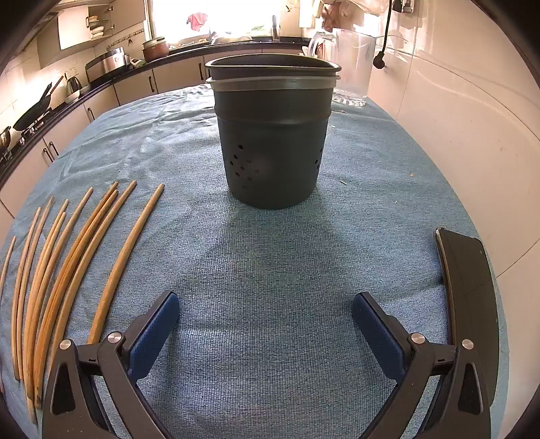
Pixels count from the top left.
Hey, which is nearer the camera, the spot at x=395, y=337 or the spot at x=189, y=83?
Looking at the spot at x=395, y=337 and the spot at x=189, y=83, the camera sits closer to the spot at x=395, y=337.
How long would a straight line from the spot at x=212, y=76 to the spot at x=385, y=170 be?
The vector from the spot at x=212, y=76 to the spot at x=385, y=170 has a length of 0.185 m.
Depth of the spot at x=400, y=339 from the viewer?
From the lens, the spot at x=400, y=339 is about 0.062 m away.
